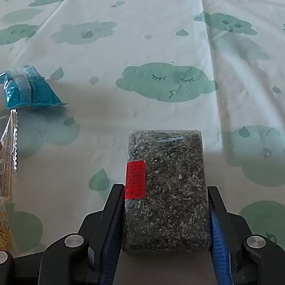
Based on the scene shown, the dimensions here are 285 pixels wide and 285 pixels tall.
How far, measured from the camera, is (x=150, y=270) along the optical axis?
0.11 metres

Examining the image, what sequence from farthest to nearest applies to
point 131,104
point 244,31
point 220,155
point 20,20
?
point 20,20, point 244,31, point 131,104, point 220,155

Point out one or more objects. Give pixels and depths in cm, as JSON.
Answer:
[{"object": "blue packet", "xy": [29, 91], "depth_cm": 15.5}, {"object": "dark speckled sesame bar", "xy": [166, 185], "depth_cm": 10.8}]

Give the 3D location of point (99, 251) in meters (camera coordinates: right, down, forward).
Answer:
(-0.014, 0.035, 0.075)

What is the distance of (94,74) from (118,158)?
0.08 metres

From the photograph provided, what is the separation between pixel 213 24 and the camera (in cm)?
24.1

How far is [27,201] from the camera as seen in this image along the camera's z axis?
0.13 metres

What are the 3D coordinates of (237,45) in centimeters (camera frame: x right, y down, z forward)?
(8.8, -9.1, 21.7)

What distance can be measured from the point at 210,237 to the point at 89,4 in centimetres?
29.8

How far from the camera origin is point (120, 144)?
15.5cm

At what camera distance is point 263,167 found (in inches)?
5.53

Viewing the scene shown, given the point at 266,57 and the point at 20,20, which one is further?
the point at 20,20

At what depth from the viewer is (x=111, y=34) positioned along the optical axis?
233mm

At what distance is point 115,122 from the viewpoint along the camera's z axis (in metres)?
0.17

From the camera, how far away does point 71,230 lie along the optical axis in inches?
4.91

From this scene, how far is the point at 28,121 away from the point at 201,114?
0.397 ft

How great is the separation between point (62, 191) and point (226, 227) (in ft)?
0.30

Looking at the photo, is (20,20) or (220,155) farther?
(20,20)
